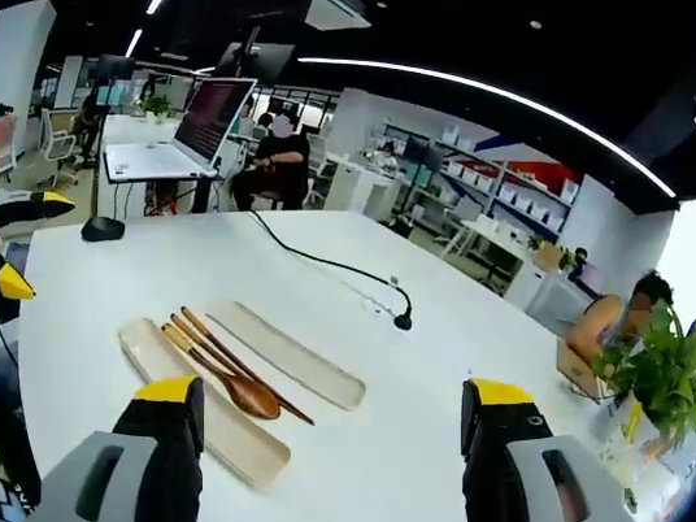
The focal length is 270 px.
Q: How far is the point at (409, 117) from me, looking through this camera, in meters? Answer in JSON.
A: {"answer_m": 4.763}
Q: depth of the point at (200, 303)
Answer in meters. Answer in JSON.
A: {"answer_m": 0.359}
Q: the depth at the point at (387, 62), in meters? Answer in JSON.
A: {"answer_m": 3.259}
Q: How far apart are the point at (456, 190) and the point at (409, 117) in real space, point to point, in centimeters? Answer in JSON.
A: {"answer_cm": 172.6}
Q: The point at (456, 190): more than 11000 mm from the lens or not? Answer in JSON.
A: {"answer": false}
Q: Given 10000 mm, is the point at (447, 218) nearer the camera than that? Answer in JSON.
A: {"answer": true}
